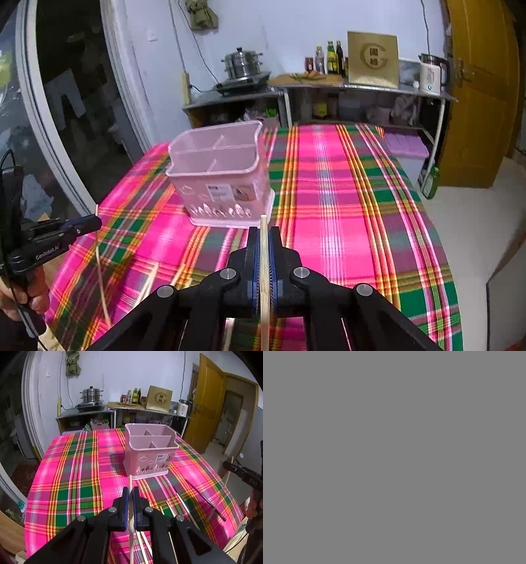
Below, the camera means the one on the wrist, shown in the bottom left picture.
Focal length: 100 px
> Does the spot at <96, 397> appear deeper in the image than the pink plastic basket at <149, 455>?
yep
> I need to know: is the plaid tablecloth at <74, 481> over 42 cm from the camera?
nope
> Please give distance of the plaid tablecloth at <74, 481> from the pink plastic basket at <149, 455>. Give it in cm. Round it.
Around 24 cm.
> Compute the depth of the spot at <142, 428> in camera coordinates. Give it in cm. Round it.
Approximately 30 cm.
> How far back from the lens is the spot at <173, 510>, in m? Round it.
Somewhere near 0.23 m.
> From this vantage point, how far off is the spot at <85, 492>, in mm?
253 mm, roughly.
